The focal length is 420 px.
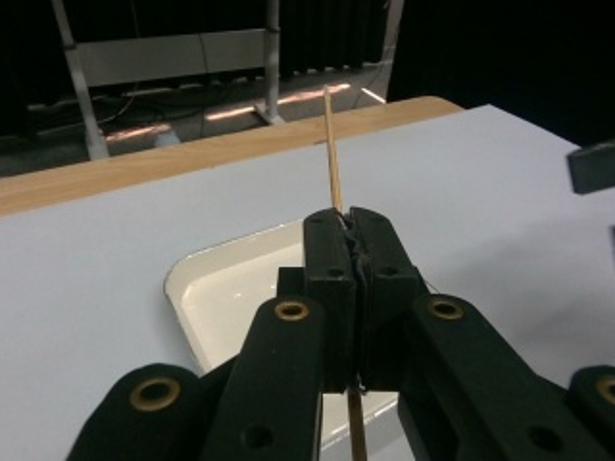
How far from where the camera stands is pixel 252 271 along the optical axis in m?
0.29

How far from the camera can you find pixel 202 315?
26.1cm

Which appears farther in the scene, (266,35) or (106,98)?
(106,98)

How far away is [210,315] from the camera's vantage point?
0.26m

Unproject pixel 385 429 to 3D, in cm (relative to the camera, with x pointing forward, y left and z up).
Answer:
(21.4, -4.0, -10.2)

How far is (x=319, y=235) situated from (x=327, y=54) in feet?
8.37

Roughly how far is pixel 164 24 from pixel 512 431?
1.98 m

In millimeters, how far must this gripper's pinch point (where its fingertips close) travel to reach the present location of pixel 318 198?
263

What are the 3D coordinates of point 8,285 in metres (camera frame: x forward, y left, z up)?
(0.272, 0.198, -0.036)

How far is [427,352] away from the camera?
0.07m

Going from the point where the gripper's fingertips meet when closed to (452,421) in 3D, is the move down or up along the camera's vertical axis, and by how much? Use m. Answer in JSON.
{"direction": "down", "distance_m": 0.018}

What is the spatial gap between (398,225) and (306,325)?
291 mm

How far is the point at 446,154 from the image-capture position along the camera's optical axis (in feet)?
1.49

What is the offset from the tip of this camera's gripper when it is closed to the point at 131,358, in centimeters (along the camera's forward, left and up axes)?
(12.3, 10.9, -6.6)

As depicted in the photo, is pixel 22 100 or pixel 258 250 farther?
pixel 22 100

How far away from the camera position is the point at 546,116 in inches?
37.27

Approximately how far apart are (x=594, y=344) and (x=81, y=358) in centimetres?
31.3

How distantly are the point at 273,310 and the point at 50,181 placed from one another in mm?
413

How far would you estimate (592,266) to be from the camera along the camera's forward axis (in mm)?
325

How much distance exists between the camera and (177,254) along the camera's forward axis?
12.01 inches

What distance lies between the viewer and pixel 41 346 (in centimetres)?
23.8

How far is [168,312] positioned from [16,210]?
0.675 feet

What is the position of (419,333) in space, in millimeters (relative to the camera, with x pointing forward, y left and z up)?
(69, -18, -17)

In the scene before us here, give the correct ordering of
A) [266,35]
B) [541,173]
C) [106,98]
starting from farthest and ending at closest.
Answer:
[106,98], [266,35], [541,173]

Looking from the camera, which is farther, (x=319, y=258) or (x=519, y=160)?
(x=519, y=160)

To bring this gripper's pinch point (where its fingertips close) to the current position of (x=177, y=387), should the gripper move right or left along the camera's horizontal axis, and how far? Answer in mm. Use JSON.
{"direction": "left", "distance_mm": 27}

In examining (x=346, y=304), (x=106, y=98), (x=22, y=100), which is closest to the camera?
(x=346, y=304)
